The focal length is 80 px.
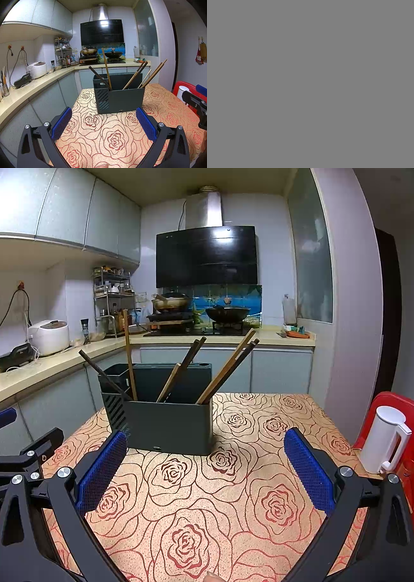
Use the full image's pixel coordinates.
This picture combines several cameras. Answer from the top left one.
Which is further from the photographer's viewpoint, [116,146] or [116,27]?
[116,27]

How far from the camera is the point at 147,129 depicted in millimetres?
68

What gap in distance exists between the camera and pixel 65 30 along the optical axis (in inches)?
43.09

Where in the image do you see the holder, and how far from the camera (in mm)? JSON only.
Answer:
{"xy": [120, 99], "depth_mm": 311}

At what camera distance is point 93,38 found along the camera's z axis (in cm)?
134.2

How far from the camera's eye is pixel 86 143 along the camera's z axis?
0.203 meters

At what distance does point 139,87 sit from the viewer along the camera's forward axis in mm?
332

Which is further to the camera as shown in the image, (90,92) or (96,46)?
(96,46)

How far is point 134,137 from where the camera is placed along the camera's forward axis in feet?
0.687

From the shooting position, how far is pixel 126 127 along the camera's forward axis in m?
0.258

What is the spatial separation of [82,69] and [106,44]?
2.537 ft

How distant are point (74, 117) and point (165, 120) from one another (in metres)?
0.403

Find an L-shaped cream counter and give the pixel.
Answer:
(32, 88)

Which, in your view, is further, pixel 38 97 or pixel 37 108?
pixel 38 97

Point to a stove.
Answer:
[102, 60]

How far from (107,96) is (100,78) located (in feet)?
0.283

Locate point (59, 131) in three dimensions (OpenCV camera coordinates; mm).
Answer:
(-46, 49, 66)

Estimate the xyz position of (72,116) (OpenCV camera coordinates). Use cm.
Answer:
(-14.4, 14.3, 33.4)

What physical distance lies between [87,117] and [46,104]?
19.39 inches

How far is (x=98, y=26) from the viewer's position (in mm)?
1242
